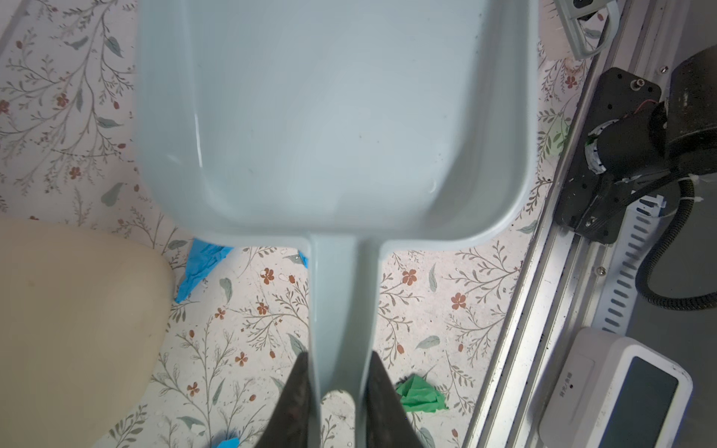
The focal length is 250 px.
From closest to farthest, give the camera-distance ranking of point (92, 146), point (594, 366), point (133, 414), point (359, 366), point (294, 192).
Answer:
point (359, 366) → point (294, 192) → point (594, 366) → point (133, 414) → point (92, 146)

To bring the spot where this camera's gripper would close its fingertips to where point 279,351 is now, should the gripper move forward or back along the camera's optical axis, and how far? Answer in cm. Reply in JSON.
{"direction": "forward", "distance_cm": 19.9}

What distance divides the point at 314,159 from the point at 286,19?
47mm

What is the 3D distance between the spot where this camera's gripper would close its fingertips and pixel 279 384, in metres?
0.241

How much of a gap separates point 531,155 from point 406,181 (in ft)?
0.131

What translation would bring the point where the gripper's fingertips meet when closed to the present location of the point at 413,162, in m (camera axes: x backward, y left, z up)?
(-0.006, -0.031, 0.073)

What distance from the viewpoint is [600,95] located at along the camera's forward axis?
309 mm

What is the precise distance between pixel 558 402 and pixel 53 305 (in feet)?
1.495

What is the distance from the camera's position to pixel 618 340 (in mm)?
253

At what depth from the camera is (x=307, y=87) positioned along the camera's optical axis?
0.095 meters

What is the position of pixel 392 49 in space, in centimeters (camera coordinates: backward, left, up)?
(-9.4, -2.1, 6.1)

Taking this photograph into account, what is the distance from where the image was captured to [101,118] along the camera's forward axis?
1.040 ft

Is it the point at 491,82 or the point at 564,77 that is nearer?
the point at 491,82

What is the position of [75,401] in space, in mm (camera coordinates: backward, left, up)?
(-184, 192, -124)

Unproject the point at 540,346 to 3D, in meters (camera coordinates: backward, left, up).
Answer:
(-0.298, -0.243, -0.137)

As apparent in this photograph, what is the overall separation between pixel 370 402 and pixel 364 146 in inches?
3.18

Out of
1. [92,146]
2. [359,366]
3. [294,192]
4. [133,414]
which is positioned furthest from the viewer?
[92,146]

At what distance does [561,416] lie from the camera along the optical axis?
26.4 cm

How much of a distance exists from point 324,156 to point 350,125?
1.5cm

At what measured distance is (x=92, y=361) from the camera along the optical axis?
0.191 m

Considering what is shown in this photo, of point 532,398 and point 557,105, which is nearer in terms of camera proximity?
point 532,398

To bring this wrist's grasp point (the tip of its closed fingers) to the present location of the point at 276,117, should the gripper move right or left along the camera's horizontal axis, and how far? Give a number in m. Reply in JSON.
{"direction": "left", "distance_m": 0.022}

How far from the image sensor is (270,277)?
0.984 feet

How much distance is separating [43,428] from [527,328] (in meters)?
0.437

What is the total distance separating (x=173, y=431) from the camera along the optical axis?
0.286 metres

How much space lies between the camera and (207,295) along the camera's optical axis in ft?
0.979

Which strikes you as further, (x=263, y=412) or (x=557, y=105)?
(x=557, y=105)
